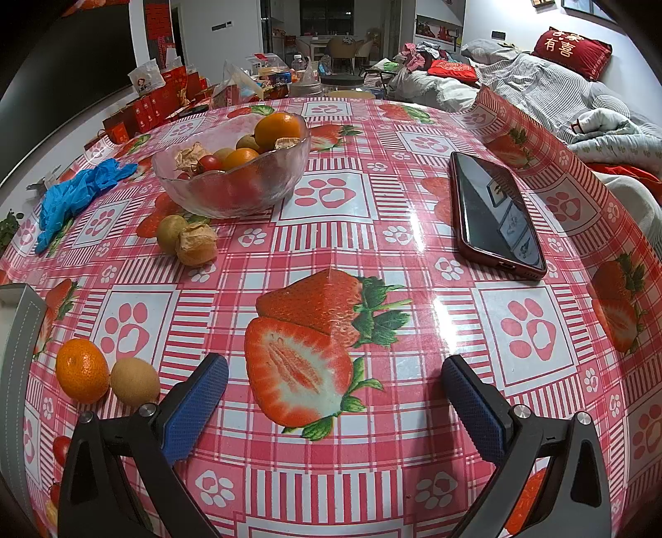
distance from camera to pixel (318, 193):
19 centimetres.
distance camera to pixel (383, 470):
9 centimetres.
distance camera to pixel (158, 206):
20 centimetres.
real distance pixel (395, 344) to pixel (254, 172):
13 centimetres.
pixel (395, 344) depth value:
12 centimetres.
camera range to pixel (442, 435):
9 centimetres.
pixel (383, 470) distance from pixel (318, 193):
19 centimetres.
pixel (254, 172) depth (from camera):
14 centimetres.
